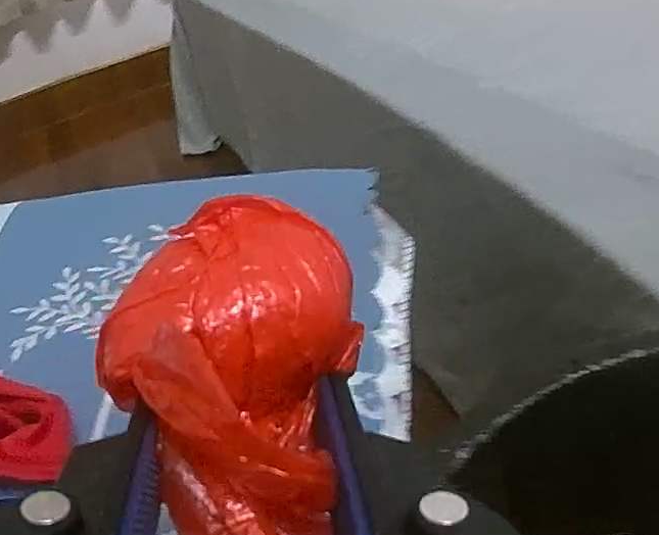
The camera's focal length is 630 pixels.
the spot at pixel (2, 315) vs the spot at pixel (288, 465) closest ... the spot at pixel (288, 465)
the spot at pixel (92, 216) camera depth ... 505 mm
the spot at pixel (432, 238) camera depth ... 789 mm
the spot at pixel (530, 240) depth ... 596 mm
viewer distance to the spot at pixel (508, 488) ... 279 mm
